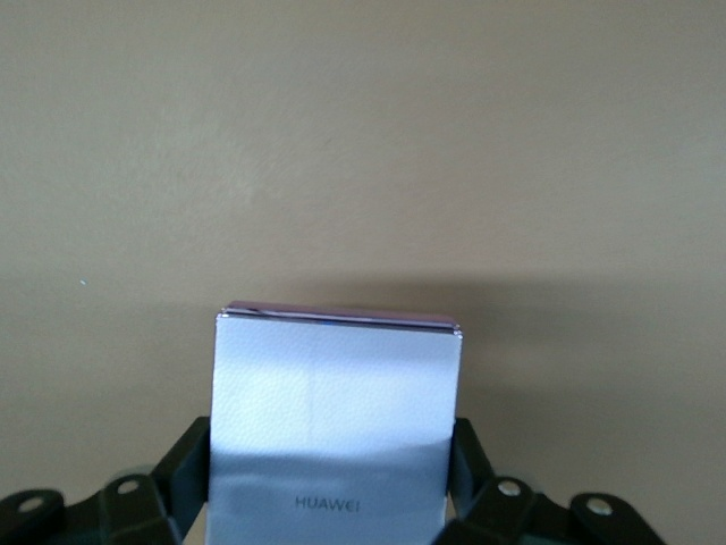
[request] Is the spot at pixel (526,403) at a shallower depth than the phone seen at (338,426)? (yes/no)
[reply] no
